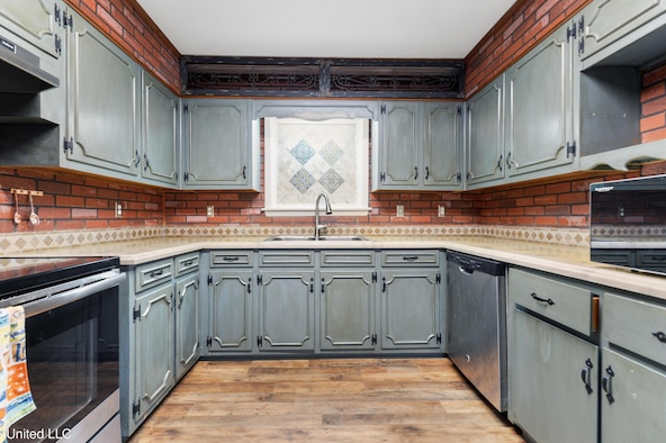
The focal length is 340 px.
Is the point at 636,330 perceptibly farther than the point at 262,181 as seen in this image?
No

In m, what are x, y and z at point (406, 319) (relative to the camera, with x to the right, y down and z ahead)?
(0.56, 0.75, 2.58)

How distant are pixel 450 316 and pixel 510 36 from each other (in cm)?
199

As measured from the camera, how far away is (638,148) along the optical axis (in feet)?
3.68

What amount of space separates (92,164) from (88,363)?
3.30 ft

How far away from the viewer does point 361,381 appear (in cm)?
223

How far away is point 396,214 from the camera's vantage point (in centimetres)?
315

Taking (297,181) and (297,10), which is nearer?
(297,10)

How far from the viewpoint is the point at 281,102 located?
282cm

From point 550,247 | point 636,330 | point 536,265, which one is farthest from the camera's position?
point 550,247

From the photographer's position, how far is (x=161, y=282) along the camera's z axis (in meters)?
1.93

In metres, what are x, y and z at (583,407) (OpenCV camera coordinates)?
(0.92, 0.68, 1.25)

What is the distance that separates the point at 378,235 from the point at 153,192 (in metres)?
2.03

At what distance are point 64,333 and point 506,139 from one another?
253 centimetres

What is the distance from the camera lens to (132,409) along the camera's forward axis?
1.67 metres

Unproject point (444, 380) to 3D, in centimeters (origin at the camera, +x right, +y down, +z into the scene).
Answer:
(74, 105, 224)

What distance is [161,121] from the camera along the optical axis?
2.49 m

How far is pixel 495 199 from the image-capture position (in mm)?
2957

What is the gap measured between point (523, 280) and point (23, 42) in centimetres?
239

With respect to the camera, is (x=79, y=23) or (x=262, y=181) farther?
(x=262, y=181)

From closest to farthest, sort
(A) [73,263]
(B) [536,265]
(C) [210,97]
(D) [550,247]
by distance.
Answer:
(A) [73,263], (B) [536,265], (D) [550,247], (C) [210,97]

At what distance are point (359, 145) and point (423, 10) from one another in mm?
1183

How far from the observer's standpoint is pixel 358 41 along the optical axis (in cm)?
255
